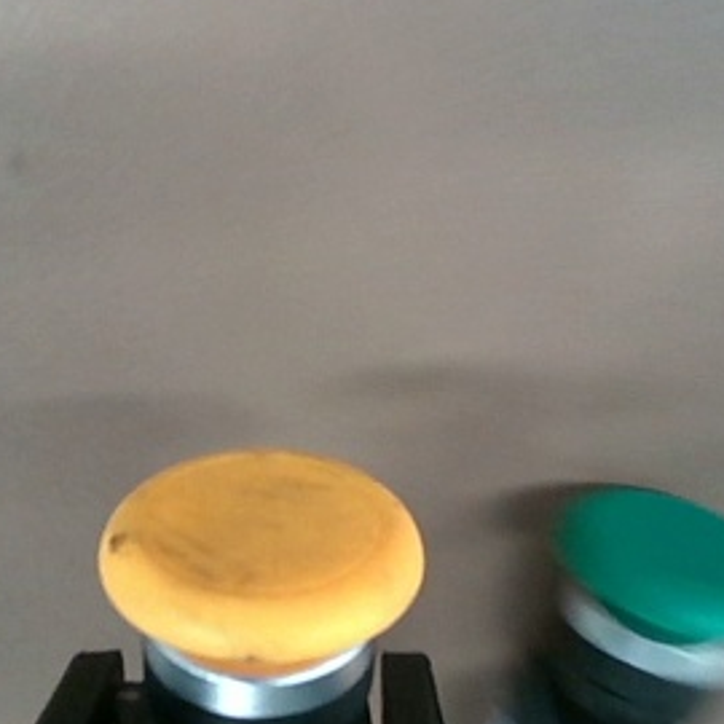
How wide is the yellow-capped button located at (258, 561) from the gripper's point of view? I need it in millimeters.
38
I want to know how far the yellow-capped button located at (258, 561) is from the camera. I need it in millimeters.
118
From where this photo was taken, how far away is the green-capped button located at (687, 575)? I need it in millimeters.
168
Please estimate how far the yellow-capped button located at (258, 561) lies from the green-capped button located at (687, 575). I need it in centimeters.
8.4
